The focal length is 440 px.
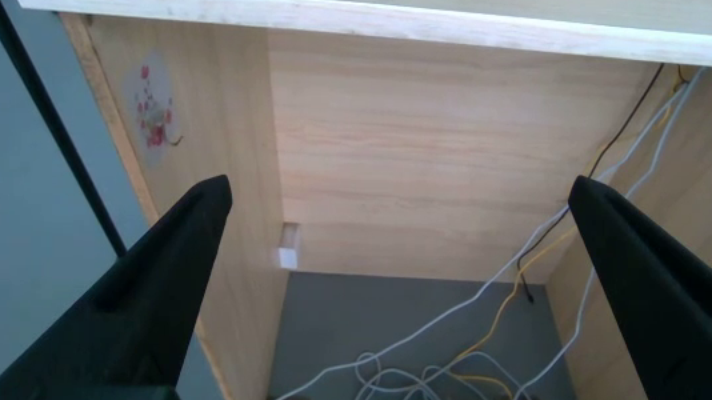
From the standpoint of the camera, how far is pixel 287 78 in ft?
2.54

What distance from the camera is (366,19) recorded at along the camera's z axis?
9.64 inches

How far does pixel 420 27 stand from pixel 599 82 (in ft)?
2.19

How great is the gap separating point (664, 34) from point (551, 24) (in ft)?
0.21

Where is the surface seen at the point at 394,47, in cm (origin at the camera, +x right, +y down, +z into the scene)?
(6.6, -25.5, 74.1)

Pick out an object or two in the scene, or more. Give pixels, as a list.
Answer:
- cables (452, 358)

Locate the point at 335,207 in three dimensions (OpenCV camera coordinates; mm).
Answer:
(-44, 19, 1007)

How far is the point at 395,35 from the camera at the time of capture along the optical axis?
9.94 inches

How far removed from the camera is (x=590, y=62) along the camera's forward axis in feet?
2.45

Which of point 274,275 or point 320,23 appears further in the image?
point 274,275

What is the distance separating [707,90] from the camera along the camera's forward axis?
699 mm

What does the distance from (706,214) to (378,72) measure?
588 mm

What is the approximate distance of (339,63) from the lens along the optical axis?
29.78 inches

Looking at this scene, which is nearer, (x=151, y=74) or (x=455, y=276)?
(x=151, y=74)

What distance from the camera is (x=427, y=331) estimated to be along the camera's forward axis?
1.09 meters

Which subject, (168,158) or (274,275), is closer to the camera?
(168,158)

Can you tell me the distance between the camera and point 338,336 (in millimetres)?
1069

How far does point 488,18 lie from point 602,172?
803mm
